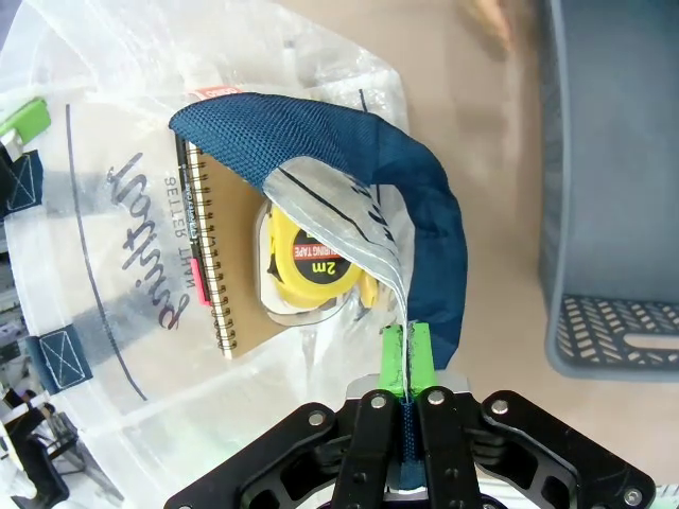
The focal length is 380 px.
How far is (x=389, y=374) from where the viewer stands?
0.392 ft

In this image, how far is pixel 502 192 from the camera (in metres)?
0.317

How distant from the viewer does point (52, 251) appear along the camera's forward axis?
205 millimetres

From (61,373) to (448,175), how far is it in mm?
341

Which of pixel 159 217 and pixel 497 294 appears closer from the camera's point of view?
pixel 159 217

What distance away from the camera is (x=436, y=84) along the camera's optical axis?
306mm

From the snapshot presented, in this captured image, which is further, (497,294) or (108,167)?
(497,294)

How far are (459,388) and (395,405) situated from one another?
0.92 inches

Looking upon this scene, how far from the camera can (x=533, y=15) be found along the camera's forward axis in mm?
266

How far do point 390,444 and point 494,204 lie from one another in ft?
0.929

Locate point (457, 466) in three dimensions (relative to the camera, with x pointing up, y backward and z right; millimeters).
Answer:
(-45, -74, 26)

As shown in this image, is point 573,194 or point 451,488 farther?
point 573,194

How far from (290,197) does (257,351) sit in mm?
221

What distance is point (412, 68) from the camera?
0.308 metres

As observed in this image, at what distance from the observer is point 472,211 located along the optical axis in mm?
328

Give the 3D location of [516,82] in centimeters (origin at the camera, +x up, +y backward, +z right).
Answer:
(15.9, -28.9, 15.5)

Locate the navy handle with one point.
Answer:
(424, 222)

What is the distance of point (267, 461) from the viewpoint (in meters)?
0.084
